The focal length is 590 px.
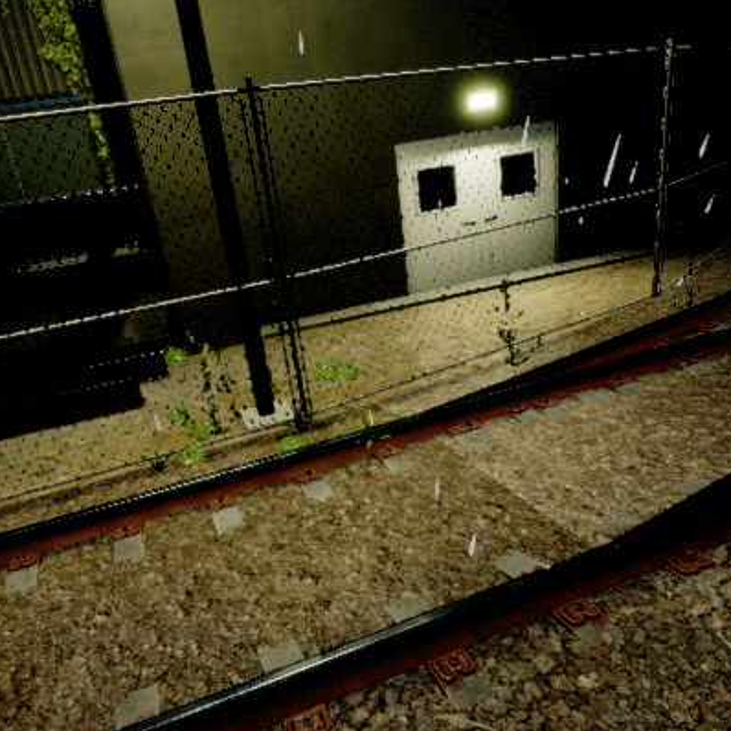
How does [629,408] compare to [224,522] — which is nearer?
[224,522]

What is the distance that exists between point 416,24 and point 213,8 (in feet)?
10.1

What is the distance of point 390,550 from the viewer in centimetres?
366

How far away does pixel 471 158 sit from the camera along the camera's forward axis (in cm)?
1038

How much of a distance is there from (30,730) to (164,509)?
1.79 metres

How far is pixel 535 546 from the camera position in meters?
3.56

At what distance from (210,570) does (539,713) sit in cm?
206

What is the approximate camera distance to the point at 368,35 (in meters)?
9.20

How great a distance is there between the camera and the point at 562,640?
2852 millimetres

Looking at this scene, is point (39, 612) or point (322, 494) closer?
point (39, 612)

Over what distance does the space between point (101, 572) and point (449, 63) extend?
9.12 m

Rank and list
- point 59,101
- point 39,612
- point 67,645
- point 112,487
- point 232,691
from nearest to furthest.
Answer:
point 232,691, point 67,645, point 39,612, point 112,487, point 59,101

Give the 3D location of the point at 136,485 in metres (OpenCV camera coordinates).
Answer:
(-1.99, 1.05, 4.88)

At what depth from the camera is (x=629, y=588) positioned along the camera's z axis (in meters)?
3.15

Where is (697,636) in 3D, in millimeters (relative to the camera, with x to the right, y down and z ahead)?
(1539, 1282, 2842)

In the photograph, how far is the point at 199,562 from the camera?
3705 millimetres

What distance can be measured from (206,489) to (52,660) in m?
1.60

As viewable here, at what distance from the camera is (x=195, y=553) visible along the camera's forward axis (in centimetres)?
381

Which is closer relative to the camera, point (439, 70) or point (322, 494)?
point (322, 494)

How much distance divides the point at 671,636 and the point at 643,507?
3.52 ft

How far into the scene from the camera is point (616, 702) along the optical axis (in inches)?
100

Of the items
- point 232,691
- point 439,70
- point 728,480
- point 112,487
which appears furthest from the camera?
point 439,70

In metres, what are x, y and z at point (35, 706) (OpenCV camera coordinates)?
(-1.65, 1.70, 2.71)
